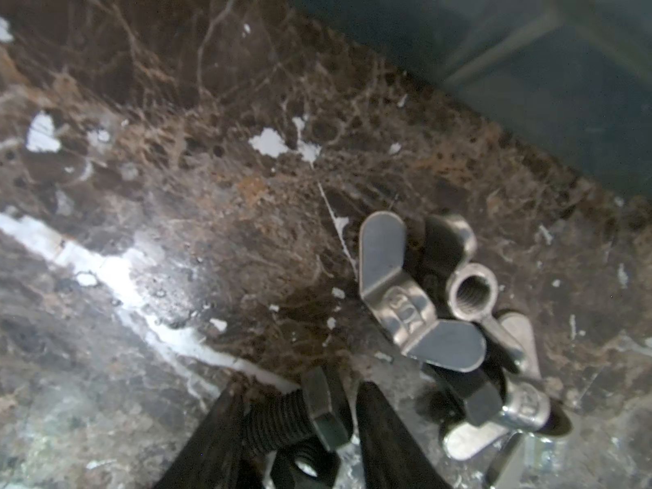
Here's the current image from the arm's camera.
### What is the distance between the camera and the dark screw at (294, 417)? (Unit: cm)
8.7 cm

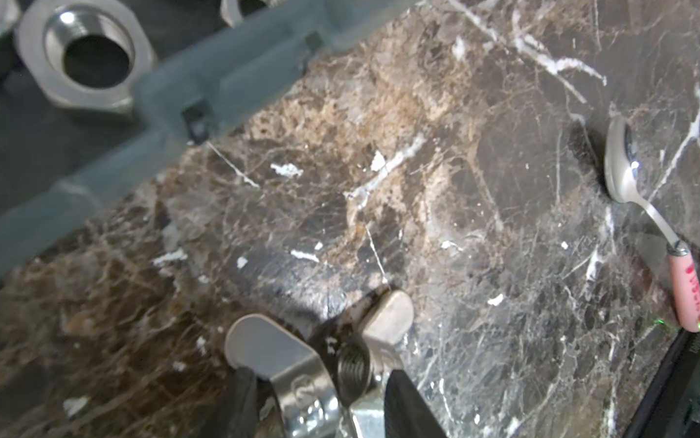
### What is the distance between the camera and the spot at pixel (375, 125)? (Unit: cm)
12.0 cm

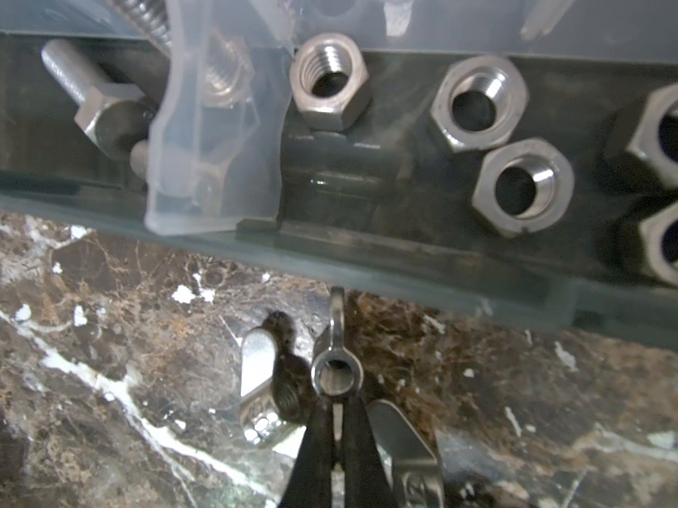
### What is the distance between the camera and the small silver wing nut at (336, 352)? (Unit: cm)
9.3 cm

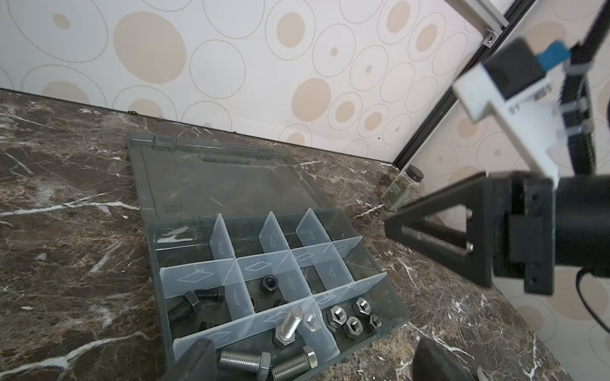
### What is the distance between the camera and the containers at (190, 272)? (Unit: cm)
27.3 cm

